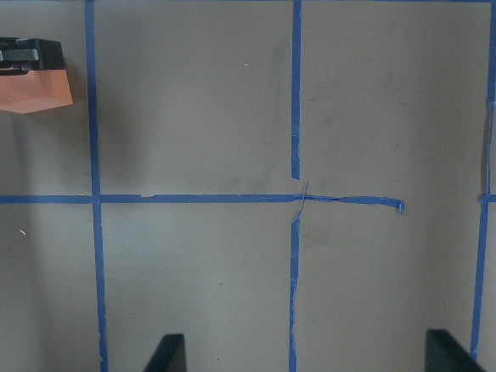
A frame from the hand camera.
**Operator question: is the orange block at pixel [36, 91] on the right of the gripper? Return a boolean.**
false

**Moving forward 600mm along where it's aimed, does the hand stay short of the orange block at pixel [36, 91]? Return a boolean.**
false

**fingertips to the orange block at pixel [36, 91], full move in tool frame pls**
left 259mm; up 143mm; forward 260mm

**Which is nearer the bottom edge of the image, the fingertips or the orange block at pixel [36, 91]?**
the fingertips

